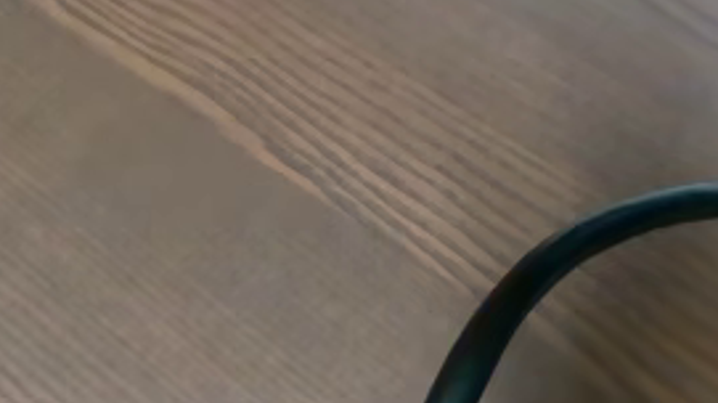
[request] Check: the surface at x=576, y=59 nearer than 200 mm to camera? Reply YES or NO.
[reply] NO
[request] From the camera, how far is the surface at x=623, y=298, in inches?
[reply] 14.9
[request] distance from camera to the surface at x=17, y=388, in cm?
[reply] 36.9
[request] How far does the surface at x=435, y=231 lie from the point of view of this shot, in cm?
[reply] 39.7
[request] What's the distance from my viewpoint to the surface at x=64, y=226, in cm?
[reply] 40.4
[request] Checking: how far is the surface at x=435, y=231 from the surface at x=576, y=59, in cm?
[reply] 12.5
